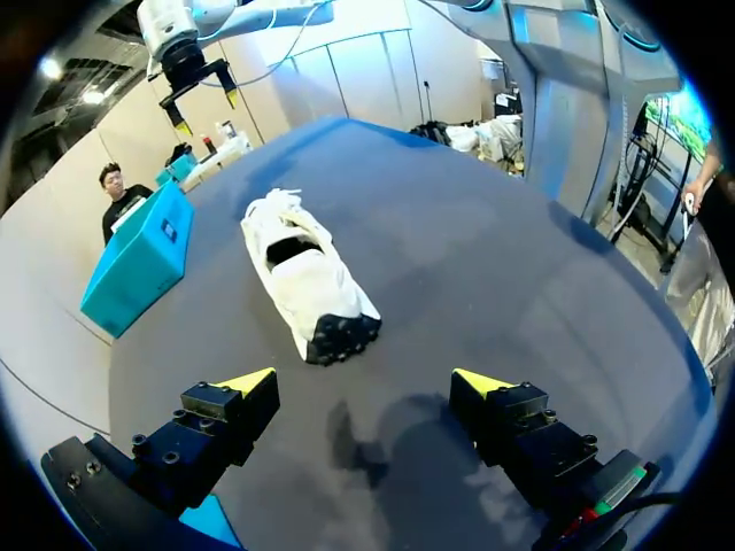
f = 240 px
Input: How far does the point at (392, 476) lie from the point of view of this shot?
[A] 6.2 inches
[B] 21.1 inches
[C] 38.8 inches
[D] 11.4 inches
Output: A
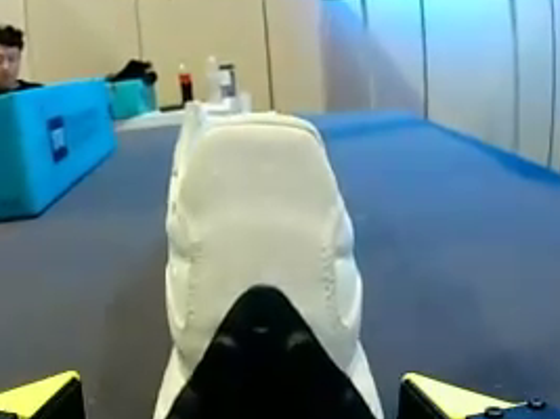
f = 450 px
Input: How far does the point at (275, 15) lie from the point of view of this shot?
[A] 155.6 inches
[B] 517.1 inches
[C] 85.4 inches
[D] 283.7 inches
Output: C
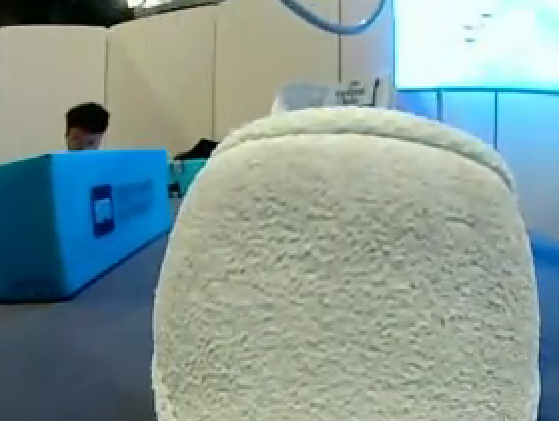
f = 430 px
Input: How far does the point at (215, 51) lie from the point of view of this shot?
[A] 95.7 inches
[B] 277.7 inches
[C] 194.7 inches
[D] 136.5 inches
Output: A
